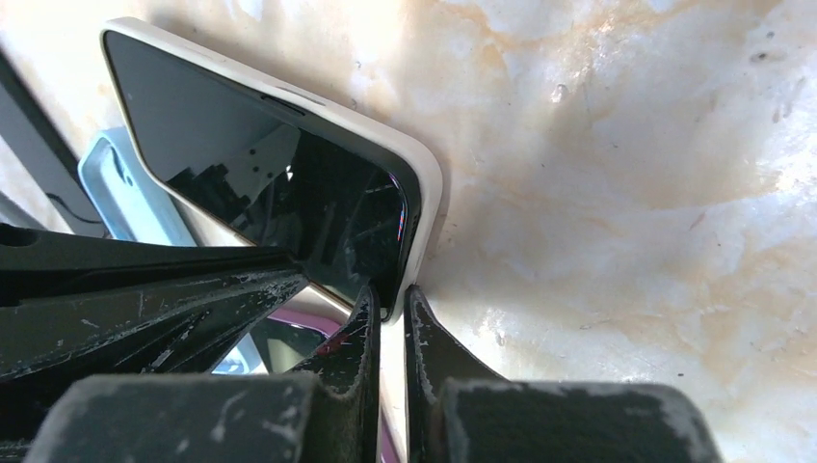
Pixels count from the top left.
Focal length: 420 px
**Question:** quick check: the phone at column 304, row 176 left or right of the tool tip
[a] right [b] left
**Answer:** [b] left

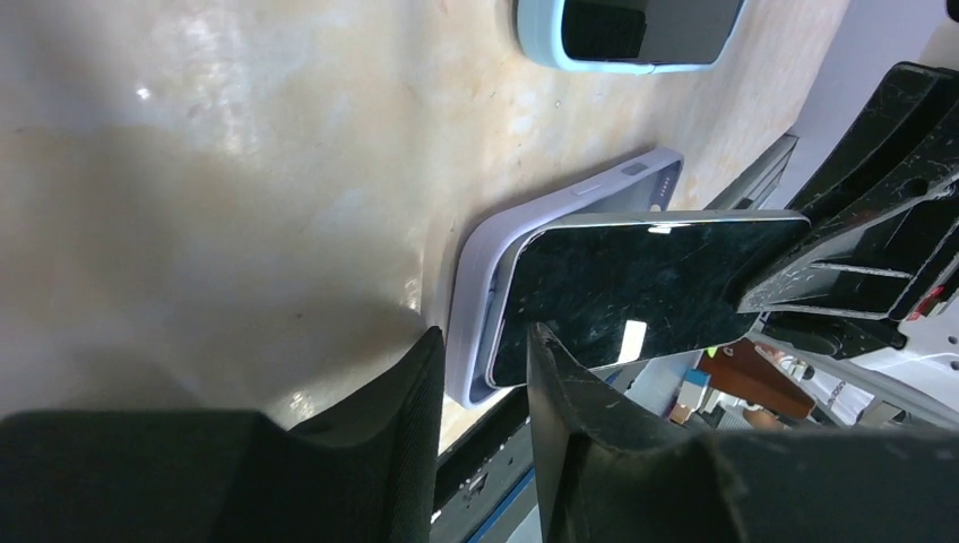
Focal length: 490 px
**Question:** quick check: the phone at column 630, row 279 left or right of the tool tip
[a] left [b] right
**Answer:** [b] right

